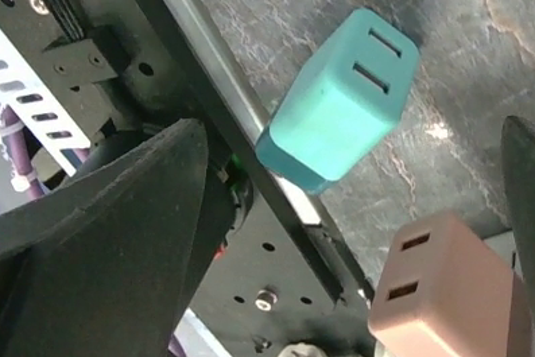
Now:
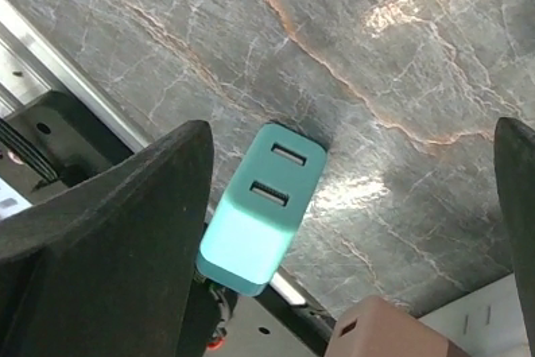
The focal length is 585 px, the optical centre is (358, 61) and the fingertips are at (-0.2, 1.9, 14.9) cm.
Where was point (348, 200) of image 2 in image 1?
[417, 113]
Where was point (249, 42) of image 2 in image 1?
out of view
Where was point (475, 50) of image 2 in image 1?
out of view
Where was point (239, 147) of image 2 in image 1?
[312, 33]
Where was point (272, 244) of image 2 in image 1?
[367, 134]
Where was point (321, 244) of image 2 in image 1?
[365, 158]
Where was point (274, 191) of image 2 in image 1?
[374, 77]
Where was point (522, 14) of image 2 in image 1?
out of view
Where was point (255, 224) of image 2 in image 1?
[354, 108]
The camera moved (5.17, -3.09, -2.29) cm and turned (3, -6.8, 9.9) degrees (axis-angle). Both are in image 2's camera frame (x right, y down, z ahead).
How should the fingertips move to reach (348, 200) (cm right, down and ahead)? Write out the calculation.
In image 1: (417, 113)
Lens distortion: small
Corrected for the turn = (417, 113) rotated by (-3, 6.8, -9.9) degrees = (500, 128)
Parallax in x = 500 - 348 = 152 px
Pixels from centre = 500 - 358 = 142 px
Depth = (focal length * move right - pixels from centre * move ahead) / parallax = (585 * 5.17 - 142 * (-2.29)) / 152 = (3024.45 - (-325.18)) / 152 = 3349.63 / 152 = 22.0 cm
Right of the camera = (x - centre x) * depth / focal length = (348 - 358) * 22.0 / 585 = -0.4 cm
Down from the camera = (y - centre y) * depth / focal length = (200 - 61) * 22.0 / 585 = 5.2 cm
Offset = (right, down, depth) - fingertips = (-0.4, 5.2, 22.0) - (-0.2, 1.9, 14.9) = (-0.2, 3.3, 7.1) cm
Between the fingers? no
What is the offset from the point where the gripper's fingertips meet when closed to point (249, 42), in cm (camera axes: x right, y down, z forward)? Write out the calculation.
In image 1: out of view, so can't triangulate
Depth: about 18.7 cm
Right of the camera = (x - centre x) * depth / focal length = (249 - 358) * 18.7 / 585 = -3.5 cm
Down from the camera = (y - centre y) * depth / focal length = (42 - 61) * 18.7 / 585 = -0.6 cm
Offset = (right, down, depth) - fingertips = (-3.5, -0.6, 18.7) - (-0.2, 1.9, 14.9) = (-3.3, -2.5, 3.8) cm
Between the fingers? no
